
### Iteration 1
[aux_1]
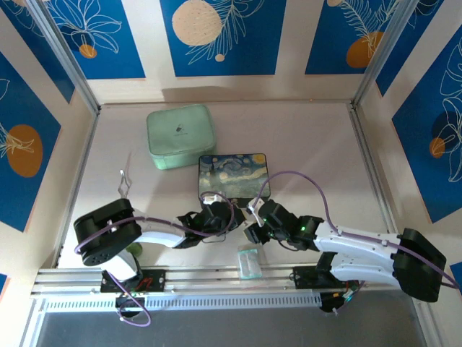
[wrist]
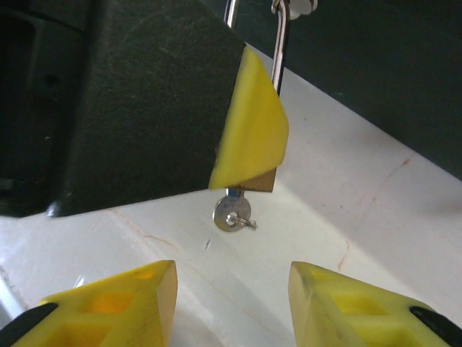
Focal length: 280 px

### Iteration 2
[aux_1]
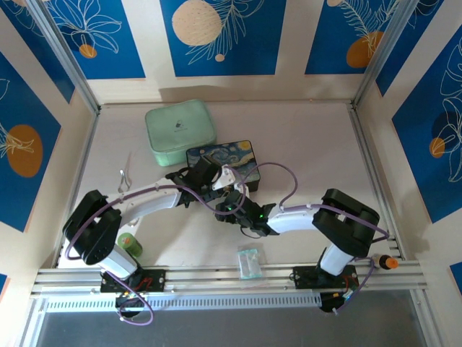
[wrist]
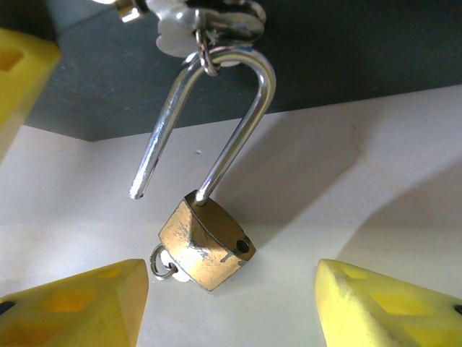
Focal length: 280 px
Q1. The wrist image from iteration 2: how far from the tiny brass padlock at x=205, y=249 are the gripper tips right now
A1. It's 1.4 centimeters.

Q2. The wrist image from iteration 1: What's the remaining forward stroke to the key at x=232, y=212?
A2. Roughly 1.7 centimeters ahead of the tips.

